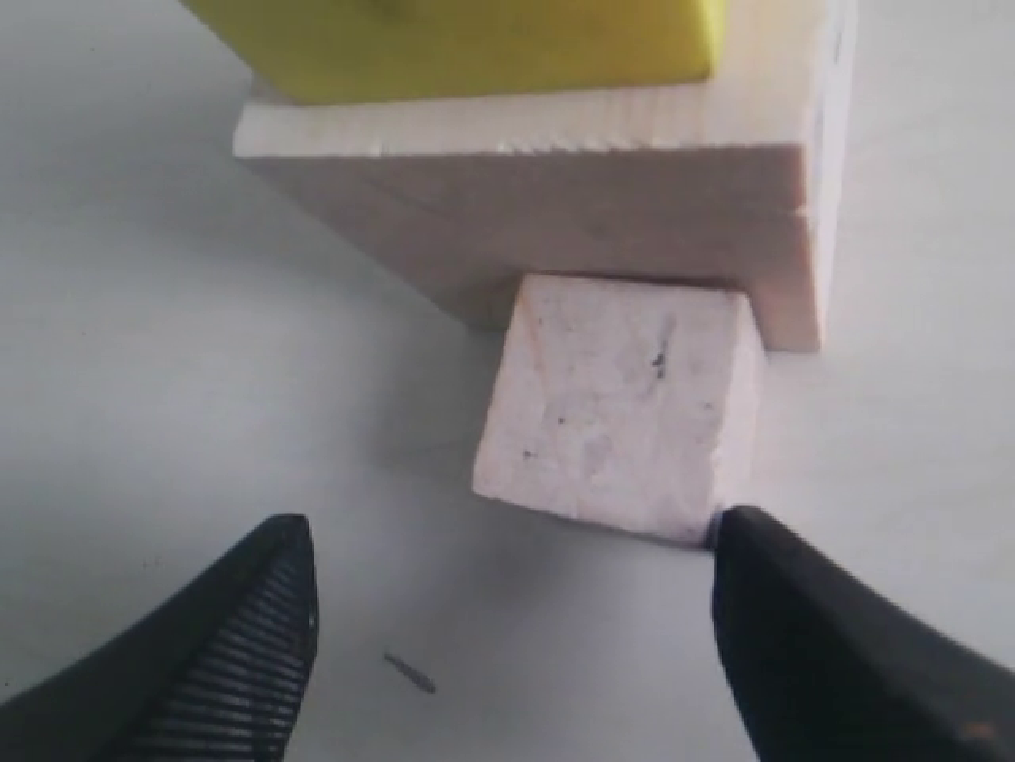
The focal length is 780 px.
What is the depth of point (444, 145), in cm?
10.1
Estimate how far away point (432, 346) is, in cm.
18.9
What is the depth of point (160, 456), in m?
0.213
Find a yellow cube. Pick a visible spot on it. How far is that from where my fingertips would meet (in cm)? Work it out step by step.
Where the fingertips would meet: at (514, 568), depth ≈ 12.0 cm
Yellow cube: at (325, 51), depth ≈ 9.8 cm
Forward = object depth − fingertip depth = 9.8 − 12.0 = -2.2 cm
Right of the fingertips ≈ -2.4 cm
Down from the fingertips ≈ -7.1 cm
Distance = √(forward² + right² + down²) = √((-2.2)² + (-2.4)² + (-7.1)²) = 7.8 cm
